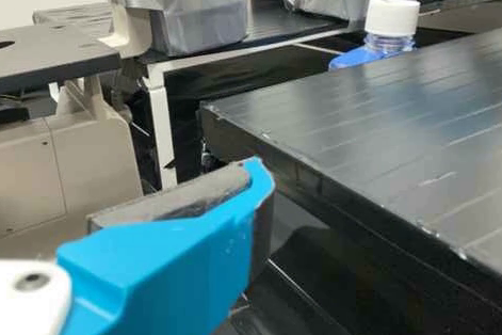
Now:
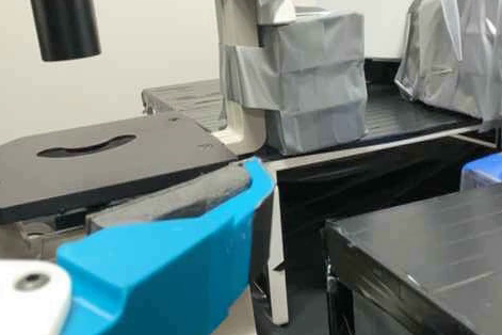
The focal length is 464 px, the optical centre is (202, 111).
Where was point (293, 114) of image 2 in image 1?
[176, 14]
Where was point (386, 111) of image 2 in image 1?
[270, 20]
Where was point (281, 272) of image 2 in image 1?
[172, 169]
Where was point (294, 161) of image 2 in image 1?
[180, 63]
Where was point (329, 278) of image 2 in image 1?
[204, 155]
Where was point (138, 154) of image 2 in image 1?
[15, 56]
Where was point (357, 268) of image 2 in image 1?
[226, 139]
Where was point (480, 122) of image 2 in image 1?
[347, 23]
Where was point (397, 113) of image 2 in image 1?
[279, 21]
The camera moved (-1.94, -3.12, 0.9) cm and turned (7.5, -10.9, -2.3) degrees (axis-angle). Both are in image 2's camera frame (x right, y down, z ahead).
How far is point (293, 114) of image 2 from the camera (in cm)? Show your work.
Match in image 1: (176, 14)
Lens distortion: small
With the camera's turn undone = (176, 14) rotated by (-7.5, 10.9, 2.3) degrees = (267, 77)
Parallax in y = 77 - 114 = -37 px
Pixels from centre = 77 - 111 = -34 px
Depth = (focal length * move down - pixels from centre * move ahead) / parallax = (464 * (-3.12) - (-34) * 0.9) / (-37) = (-1447.68 - (-30.6)) / (-37) = -1417.08 / (-37) = 38.3 cm
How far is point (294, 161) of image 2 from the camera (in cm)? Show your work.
Match in image 1: (180, 63)
Lens distortion: small
With the camera's turn undone = (180, 63) rotated by (-7.5, 10.9, 2.3) degrees = (269, 125)
Parallax in y = 125 - 161 = -36 px
Pixels from centre = 125 - 111 = 14 px
Depth = (focal length * move down - pixels from centre * move ahead) / parallax = (464 * (-3.12) - 14 * 0.9) / (-36) = (-1447.68 - 12.6) / (-36) = -1460.28 / (-36) = 40.6 cm
